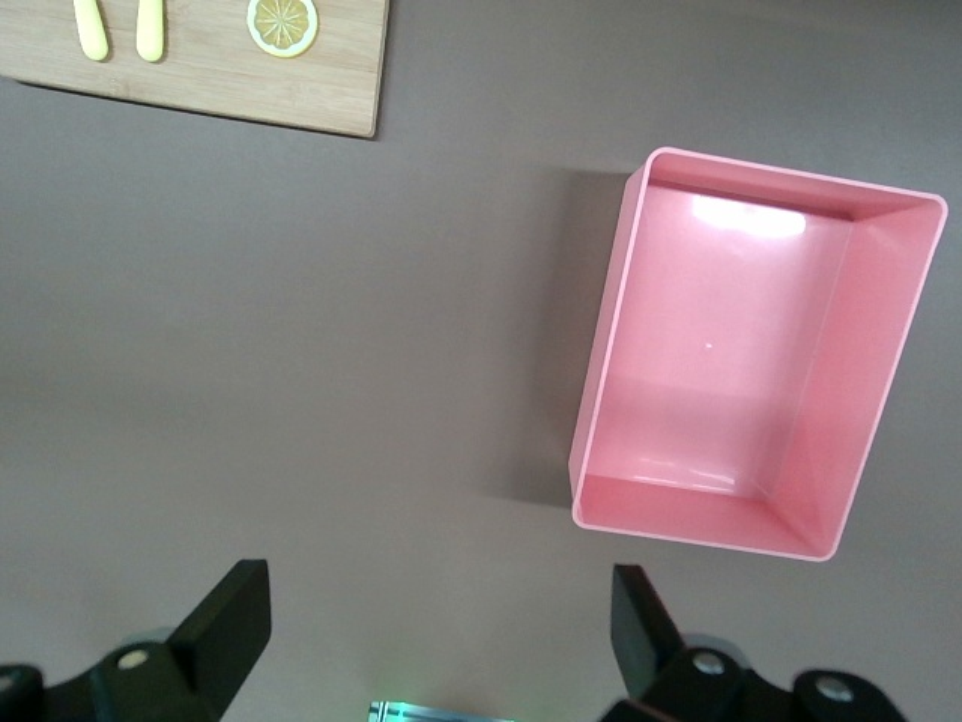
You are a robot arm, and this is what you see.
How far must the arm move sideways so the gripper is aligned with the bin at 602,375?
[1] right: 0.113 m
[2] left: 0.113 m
[1] right: 0.113 m
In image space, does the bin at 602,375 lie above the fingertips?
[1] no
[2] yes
[2] yes
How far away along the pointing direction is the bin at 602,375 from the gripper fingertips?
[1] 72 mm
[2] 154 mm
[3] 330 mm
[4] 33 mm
[3] 330 mm
